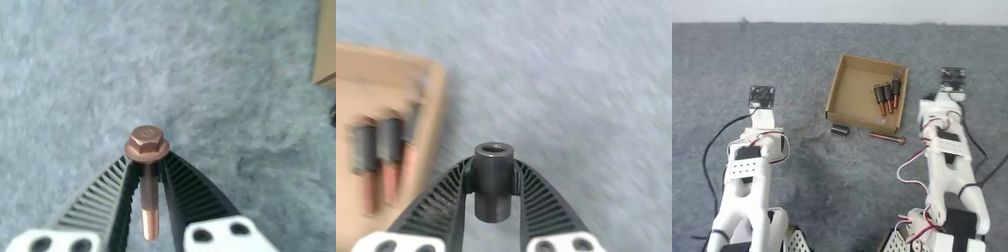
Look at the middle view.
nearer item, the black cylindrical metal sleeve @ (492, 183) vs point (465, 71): the black cylindrical metal sleeve @ (492, 183)
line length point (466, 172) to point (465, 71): 166 mm
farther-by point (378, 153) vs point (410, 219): 107 mm
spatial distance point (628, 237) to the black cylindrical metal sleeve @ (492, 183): 154 mm
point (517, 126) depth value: 235 mm
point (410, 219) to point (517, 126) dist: 161 mm
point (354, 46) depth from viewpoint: 191 mm
